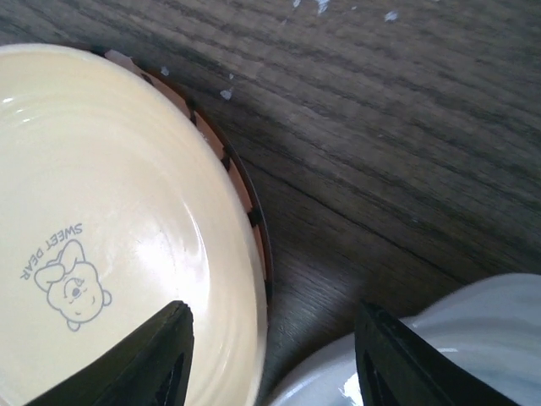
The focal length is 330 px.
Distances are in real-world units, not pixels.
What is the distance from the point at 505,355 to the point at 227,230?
0.106m

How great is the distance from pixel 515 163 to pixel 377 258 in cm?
6.3

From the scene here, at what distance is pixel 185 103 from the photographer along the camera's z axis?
0.130m

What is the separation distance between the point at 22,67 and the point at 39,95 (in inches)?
0.48

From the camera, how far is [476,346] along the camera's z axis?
0.109 metres

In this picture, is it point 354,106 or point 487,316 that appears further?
point 354,106

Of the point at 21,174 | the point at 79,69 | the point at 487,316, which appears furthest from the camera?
the point at 21,174

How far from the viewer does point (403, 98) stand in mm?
131

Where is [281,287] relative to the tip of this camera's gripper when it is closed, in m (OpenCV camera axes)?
(0.004, 0.003, 0.052)

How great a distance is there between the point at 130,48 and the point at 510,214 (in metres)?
0.180

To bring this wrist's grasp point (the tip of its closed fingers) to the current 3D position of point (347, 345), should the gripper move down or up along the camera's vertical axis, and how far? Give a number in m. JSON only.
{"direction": "down", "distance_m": 0.022}

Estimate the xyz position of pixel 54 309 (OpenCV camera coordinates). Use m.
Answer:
(-0.105, 0.052, 0.160)

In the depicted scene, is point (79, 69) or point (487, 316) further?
point (79, 69)

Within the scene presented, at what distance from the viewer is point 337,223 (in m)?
0.140

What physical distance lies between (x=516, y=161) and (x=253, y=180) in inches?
4.07

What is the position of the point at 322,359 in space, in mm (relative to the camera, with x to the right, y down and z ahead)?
(21, 61, 129)

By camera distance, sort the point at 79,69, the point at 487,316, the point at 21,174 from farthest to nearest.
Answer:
1. the point at 21,174
2. the point at 79,69
3. the point at 487,316

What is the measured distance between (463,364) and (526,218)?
2.34 inches

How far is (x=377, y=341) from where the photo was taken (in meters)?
0.075

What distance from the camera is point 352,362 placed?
4.78 inches

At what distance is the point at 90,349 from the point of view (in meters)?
0.156

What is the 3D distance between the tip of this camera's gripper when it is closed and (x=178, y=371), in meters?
0.029

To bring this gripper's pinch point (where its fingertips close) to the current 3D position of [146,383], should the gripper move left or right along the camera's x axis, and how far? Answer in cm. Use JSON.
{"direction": "left", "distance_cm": 2.6}

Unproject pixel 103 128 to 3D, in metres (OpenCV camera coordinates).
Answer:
(-0.074, -0.033, 0.146)

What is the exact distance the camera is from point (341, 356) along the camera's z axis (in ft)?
0.405

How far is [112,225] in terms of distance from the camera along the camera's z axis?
15.1cm

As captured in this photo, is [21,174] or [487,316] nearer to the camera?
[487,316]
